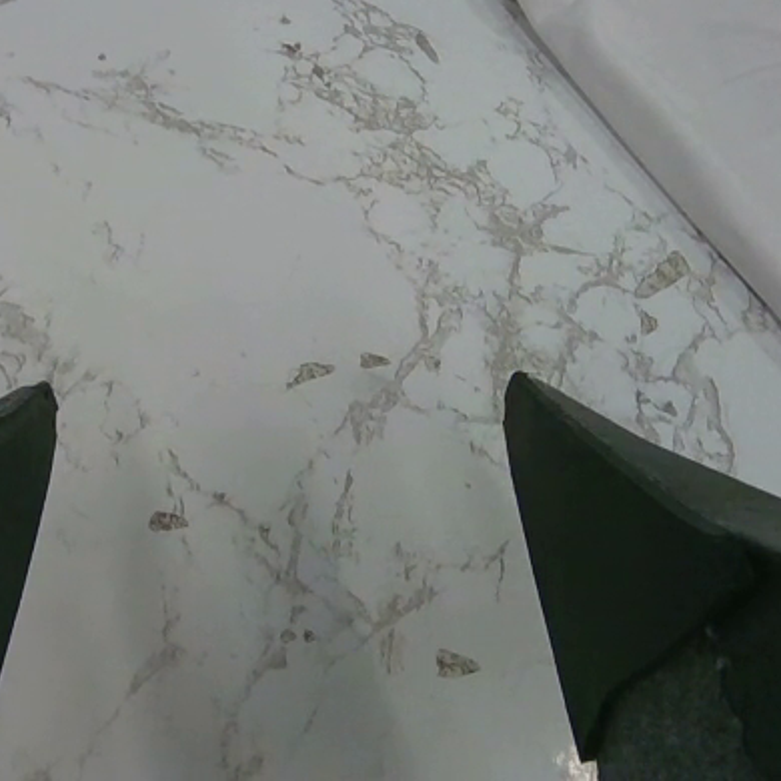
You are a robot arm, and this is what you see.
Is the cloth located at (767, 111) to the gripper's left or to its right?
I'm going with right.
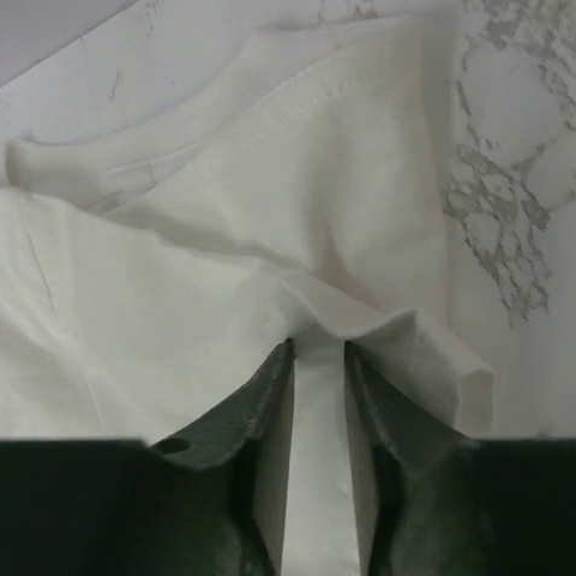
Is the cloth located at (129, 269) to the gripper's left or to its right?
I'm going with left.
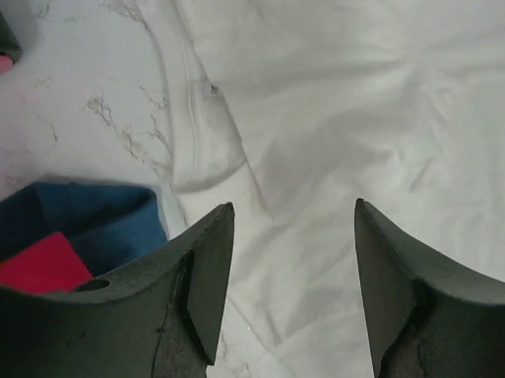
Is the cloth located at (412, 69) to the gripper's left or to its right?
I'm going with right.
